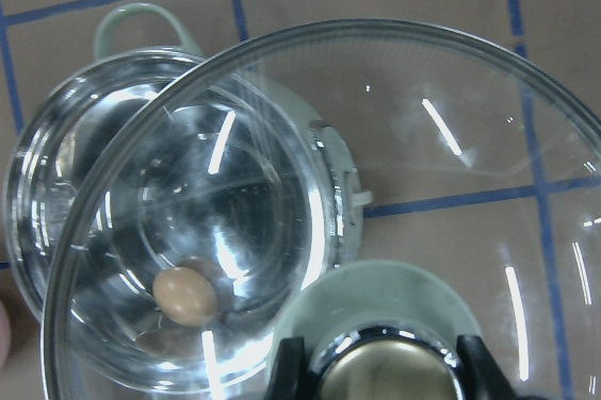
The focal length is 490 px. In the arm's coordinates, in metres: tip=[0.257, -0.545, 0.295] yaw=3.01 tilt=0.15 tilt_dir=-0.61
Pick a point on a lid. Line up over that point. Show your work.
Lid: pixel (507, 194)
Spot straight below the gripper: (380, 367)
Error right in the picture ≈ 0.093 m
Error up in the picture ≈ 0.043 m
Picture right, in the arm's axes = (cos(yaw), sin(yaw)) = (cos(3.01), sin(3.01)) = (-0.991, 0.131)
Picture up, in the arm's axes = (-sin(yaw), cos(yaw)) = (-0.131, -0.991)
Move = error right · picture right + error up · picture up = 0.093 · (-0.991, 0.131) + 0.043 · (-0.131, -0.991) = (-0.098, -0.030) m
New position = tip + move = (0.257, -0.545) + (-0.098, -0.030) = (0.159, -0.575) m
Distance to move = √((-0.098)² + (-0.030)²) = 0.102 m
Lined up to begin with (within 0.02 m)? 0.102 ≥ 0.02, so no
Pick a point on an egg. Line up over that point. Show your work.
Egg: pixel (185, 297)
Spot straight below the gripper: (380, 367)
Error right in the picture ≈ -0.154 m
Error up in the picture ≈ -0.025 m, after correcting for the viewing angle (in raw pixels, the point is above the landing spot)
Picture right, in the arm's axes = (cos(yaw), sin(yaw)) = (cos(3.01), sin(3.01)) = (-0.991, 0.131)
Picture up, in the arm's axes = (-sin(yaw), cos(yaw)) = (-0.131, -0.991)
Move = error right · picture right + error up · picture up = -0.154 · (-0.991, 0.131) + (-0.025) · (-0.131, -0.991) = (0.156, 0.005) m
New position = tip + move = (0.257, -0.545) + (0.156, 0.005) = (0.413, -0.540) m
Distance to move = √(0.156² + 0.005²) = 0.156 m
Lined up to begin with (within 0.02 m)? 0.156 ≥ 0.02, so no
